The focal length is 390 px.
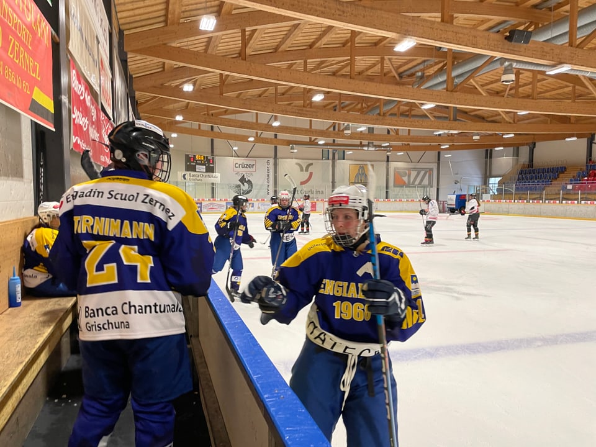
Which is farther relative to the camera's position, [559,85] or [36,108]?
[559,85]

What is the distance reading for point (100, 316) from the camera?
4.46ft

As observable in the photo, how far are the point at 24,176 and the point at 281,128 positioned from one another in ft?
53.6

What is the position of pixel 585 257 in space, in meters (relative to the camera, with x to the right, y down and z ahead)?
(5.56, 0.65, 7.58)

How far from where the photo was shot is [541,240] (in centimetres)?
1022

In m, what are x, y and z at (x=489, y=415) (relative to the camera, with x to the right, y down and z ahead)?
(1.06, 1.06, 2.16)

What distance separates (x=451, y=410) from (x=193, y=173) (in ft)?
64.2

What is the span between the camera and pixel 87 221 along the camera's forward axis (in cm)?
136

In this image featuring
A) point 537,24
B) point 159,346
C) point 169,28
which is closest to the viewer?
point 159,346

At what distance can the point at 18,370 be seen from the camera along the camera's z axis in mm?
1520

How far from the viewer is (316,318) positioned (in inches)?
63.5

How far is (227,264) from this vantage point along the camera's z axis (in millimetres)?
6434

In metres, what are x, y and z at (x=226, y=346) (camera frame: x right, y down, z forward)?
(-0.29, 0.51, 1.62)

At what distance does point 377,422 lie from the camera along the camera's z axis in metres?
1.46

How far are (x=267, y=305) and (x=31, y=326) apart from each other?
1.39 m

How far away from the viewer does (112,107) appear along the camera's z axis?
5934 mm

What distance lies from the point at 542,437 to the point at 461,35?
260 inches

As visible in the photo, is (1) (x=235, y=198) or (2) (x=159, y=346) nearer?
(2) (x=159, y=346)

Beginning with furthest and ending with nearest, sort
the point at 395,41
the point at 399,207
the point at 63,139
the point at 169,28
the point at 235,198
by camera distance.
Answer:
the point at 399,207, the point at 395,41, the point at 169,28, the point at 235,198, the point at 63,139

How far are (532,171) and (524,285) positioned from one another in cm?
2544

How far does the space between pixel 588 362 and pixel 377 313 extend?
2514 millimetres

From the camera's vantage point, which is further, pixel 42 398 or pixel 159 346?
pixel 42 398

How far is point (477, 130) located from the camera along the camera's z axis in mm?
15883
